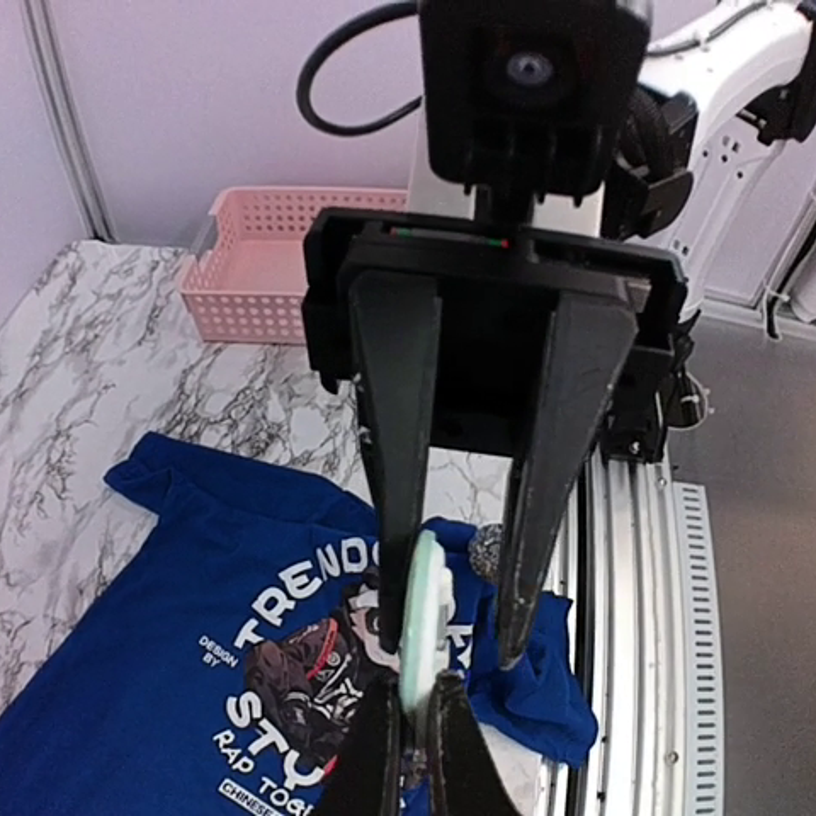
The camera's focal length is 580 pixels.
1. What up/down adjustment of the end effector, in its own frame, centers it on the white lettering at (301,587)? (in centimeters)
Down 23.9 cm.
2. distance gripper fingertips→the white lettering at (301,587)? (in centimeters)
About 38.0 cm.
